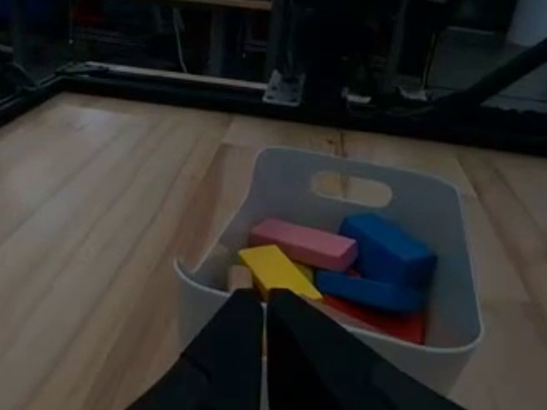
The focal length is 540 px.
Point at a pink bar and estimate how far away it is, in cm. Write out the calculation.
Location: (319, 249)
Edge pixels: (252, 232), (354, 258)
Size in the image = √((354 − 252)² + (258 − 232)²) = 105 px
Actual size ≈ 7.0 cm
Depth = focal length × actual size ÷ size in the image = 540 × 7.0 ÷ 105 = 36.0 cm
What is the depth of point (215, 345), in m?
0.078
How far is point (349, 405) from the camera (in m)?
0.062
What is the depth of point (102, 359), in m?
0.306
